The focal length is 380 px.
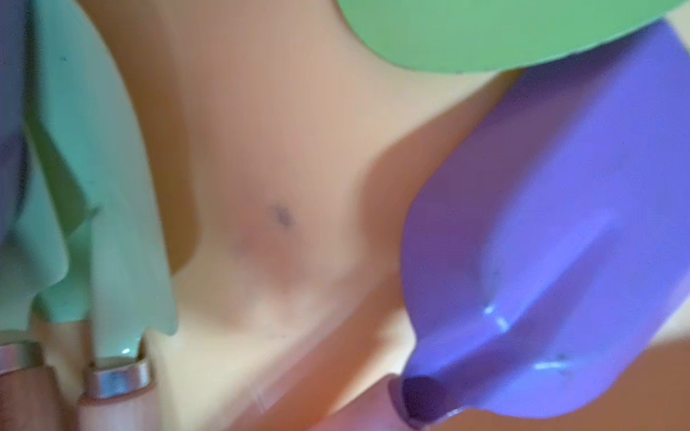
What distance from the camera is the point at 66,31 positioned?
3.82 inches

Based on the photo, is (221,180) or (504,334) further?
(221,180)

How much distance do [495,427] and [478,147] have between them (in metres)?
0.08

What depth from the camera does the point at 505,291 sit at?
8.8cm

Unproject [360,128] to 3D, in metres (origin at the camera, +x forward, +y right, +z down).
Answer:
(0.103, 0.004, -0.021)

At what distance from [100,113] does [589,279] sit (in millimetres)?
127

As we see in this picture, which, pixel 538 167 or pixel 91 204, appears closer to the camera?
pixel 538 167

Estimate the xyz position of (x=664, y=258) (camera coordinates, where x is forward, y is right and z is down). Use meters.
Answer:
(0.087, 0.073, 0.009)

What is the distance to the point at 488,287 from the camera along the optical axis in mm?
88

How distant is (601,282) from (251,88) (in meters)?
0.10

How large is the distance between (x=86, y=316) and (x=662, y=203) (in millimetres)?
156

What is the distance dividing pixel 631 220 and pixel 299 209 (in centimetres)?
8.0

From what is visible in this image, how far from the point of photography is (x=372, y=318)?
11.2 centimetres

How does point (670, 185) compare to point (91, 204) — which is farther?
point (91, 204)

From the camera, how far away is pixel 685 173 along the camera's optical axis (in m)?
0.09

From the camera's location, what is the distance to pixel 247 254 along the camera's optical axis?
114 mm

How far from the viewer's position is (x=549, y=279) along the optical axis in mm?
88

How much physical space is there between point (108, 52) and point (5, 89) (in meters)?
0.03

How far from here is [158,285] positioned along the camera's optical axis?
10.8 centimetres

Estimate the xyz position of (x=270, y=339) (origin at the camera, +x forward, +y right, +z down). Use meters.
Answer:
(0.118, -0.024, 0.037)

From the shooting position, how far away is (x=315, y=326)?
0.378 ft
